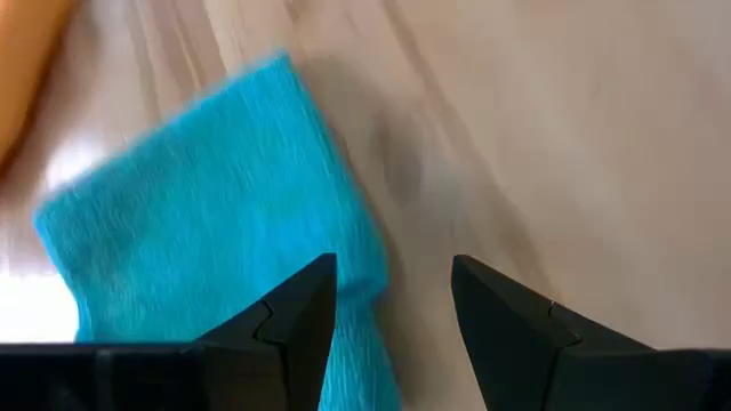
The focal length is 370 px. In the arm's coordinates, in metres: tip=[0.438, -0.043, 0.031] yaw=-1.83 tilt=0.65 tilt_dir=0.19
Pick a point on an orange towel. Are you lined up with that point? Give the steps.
Orange towel: pixel (31, 17)
Going straight down, the gripper lands at: (426, 278)
Error right in the picture ≈ -0.232 m
Error up in the picture ≈ 0.159 m
Picture right, in the arm's axes = (cos(yaw), sin(yaw)) = (cos(-1.83), sin(-1.83)) = (-0.256, -0.967)
Picture up, in the arm's axes = (-sin(yaw), cos(yaw)) = (0.967, -0.256)
Move = error right × picture right + error up × picture up = -0.232 × (-0.256, -0.967) + 0.159 × (0.967, -0.256) = (0.213, 0.184) m
Goal = tip + move = (0.438, -0.043) + (0.213, 0.184) = (0.651, 0.141) m
Length of the move = √(0.213² + 0.184²) = 0.281 m
Lined up (within 0.02 m)? 0.281 ≥ 0.02, so no
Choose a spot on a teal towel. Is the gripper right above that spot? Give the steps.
Teal towel: pixel (189, 226)
Going straight down, the gripper lands at: (426, 278)
Error right in the picture ≈ -0.106 m
Error up in the picture ≈ 0.024 m
Picture right, in the arm's axes = (cos(yaw), sin(yaw)) = (cos(-1.83), sin(-1.83)) = (-0.256, -0.967)
Picture up, in the arm's axes = (-sin(yaw), cos(yaw)) = (0.967, -0.256)
Move = error right × picture right + error up × picture up = -0.106 × (-0.256, -0.967) + 0.024 × (0.967, -0.256) = (0.050, 0.096) m
Goal = tip + move = (0.438, -0.043) + (0.050, 0.096) = (0.488, 0.053) m
Length of the move = √(0.050² + 0.096²) = 0.108 m
Lined up (within 0.02 m)? 0.108 ≥ 0.02, so no
